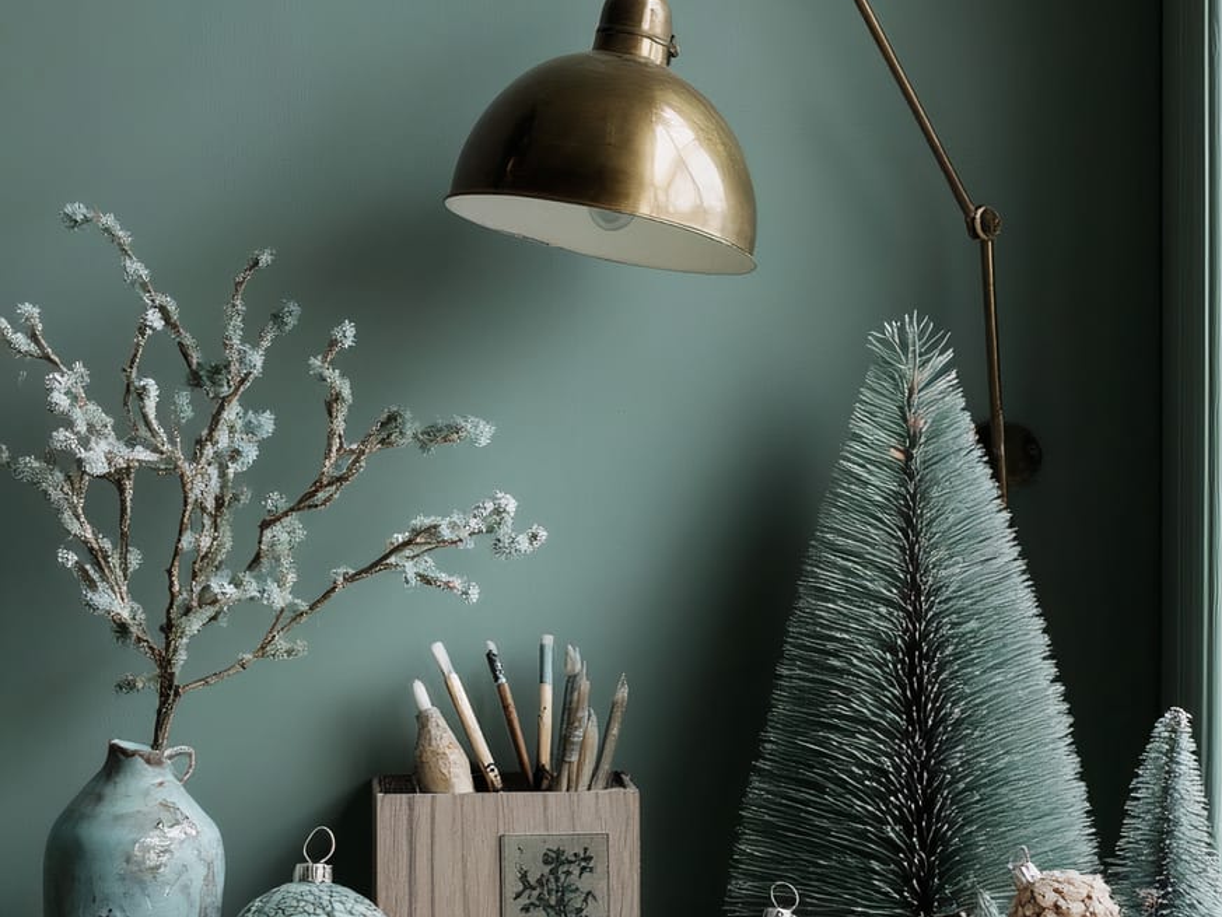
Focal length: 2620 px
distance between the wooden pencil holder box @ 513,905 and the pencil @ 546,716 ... 0.11 m
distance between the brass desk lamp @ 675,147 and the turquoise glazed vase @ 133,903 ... 0.49 m
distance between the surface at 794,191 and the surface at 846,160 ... 0.04 m
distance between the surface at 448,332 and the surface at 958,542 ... 0.33 m
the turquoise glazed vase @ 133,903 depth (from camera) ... 1.37 m
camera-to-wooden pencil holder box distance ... 1.42 m
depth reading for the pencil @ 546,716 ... 1.46 m
